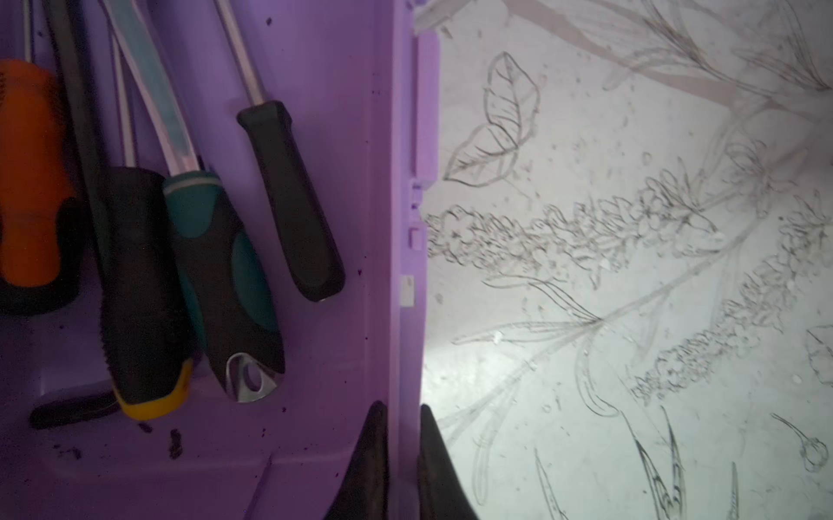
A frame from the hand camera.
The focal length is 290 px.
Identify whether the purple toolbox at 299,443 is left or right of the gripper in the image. left
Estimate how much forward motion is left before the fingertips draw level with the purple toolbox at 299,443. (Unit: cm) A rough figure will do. 2
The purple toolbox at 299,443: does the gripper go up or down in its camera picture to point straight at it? down
